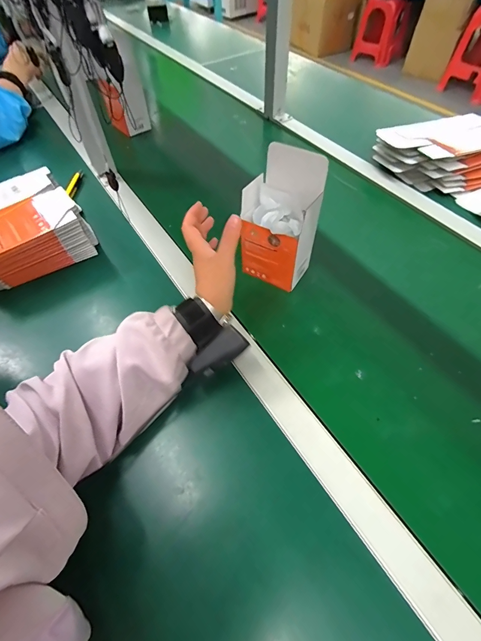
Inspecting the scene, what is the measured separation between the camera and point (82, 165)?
698 millimetres

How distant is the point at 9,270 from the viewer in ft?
1.550

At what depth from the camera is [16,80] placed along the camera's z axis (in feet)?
2.731

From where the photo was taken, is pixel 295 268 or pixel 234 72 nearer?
pixel 295 268

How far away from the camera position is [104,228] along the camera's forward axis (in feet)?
1.964

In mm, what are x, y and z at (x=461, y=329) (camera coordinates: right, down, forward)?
(332, 13, 486)

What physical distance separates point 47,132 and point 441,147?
851mm

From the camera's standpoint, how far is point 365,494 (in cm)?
34.1

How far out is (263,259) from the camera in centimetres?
46.9

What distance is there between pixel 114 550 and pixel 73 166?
2.405ft

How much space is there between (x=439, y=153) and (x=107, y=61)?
59.0 cm

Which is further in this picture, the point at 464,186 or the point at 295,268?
the point at 464,186

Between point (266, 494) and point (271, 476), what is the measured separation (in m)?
0.031

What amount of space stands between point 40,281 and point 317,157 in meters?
0.454

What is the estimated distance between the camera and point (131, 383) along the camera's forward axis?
0.336m

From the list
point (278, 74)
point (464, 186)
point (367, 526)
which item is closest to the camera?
point (367, 526)

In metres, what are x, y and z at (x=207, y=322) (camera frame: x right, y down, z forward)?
(-0.038, 0.003, 0.373)

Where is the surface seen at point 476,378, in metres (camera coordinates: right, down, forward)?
(0.296, 0.072, 0.405)

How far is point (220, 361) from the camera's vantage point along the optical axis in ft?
1.190

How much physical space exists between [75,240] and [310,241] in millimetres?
358

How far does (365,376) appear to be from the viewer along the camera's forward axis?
40.5cm

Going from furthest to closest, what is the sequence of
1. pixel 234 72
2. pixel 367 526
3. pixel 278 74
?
pixel 234 72 > pixel 278 74 > pixel 367 526

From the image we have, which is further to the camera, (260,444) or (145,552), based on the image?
(260,444)
